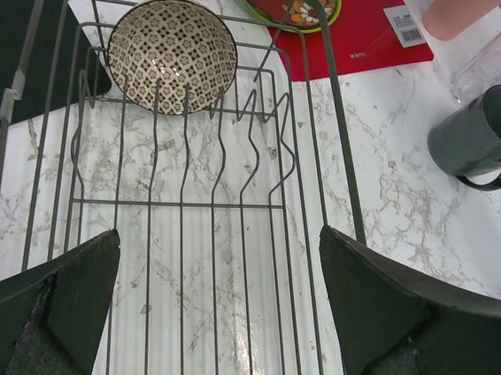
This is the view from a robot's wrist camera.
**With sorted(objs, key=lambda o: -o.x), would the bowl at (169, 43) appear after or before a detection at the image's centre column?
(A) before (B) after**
(B)

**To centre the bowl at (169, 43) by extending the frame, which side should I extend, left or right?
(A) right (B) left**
(B)

